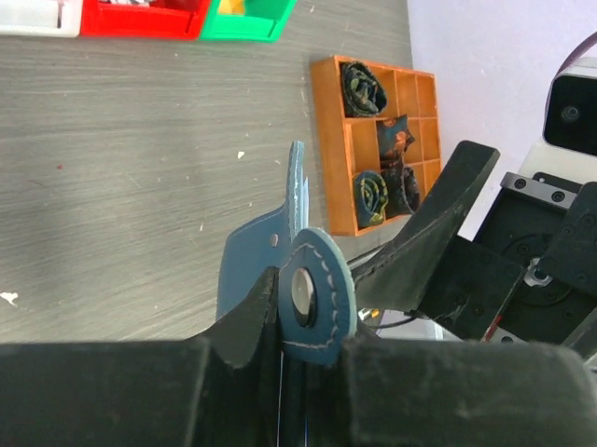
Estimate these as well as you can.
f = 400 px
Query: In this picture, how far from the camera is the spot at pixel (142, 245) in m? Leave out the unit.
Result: 0.402
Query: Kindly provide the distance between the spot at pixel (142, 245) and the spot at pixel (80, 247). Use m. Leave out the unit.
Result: 0.059
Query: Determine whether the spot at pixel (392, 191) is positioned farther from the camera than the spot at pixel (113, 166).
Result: yep
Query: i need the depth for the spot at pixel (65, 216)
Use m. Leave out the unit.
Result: 0.349
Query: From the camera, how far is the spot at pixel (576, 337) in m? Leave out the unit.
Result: 0.144
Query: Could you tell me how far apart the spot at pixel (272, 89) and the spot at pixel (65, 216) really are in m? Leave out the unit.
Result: 0.308
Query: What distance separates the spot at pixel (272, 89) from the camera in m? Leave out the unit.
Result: 0.539
